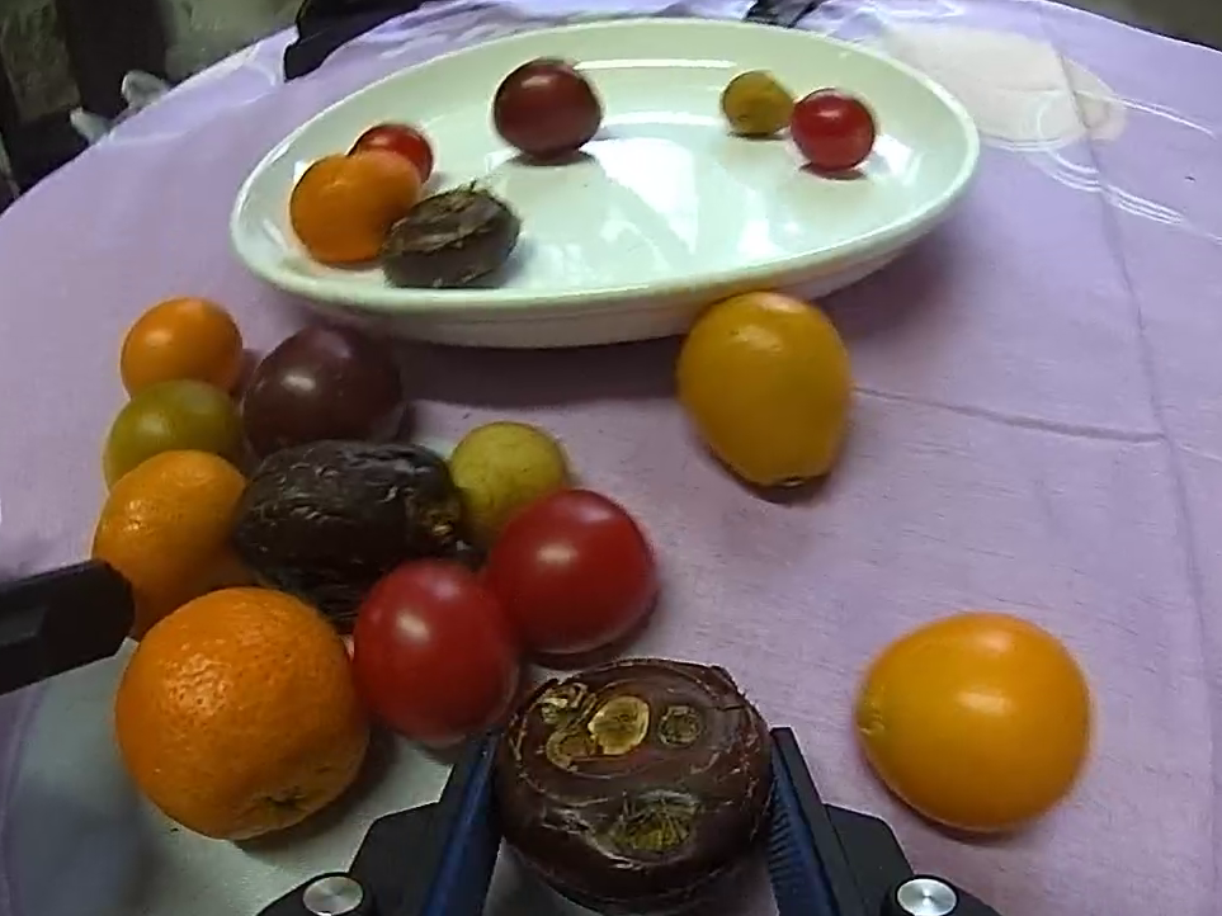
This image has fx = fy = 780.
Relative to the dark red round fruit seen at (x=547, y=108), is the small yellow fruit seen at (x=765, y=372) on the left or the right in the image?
right
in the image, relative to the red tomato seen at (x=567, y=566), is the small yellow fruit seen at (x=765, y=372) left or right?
right
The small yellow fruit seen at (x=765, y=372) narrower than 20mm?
nope
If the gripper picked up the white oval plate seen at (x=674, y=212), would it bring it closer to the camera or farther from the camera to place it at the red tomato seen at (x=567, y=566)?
closer
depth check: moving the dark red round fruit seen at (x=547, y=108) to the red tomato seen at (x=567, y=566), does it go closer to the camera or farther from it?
closer
